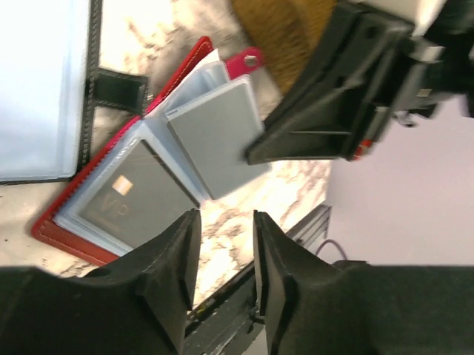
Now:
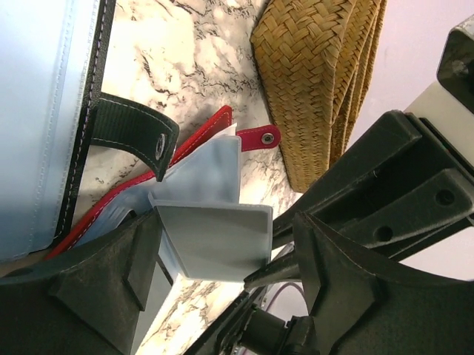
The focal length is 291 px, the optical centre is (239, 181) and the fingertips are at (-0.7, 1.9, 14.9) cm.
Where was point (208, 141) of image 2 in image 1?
[193, 71]
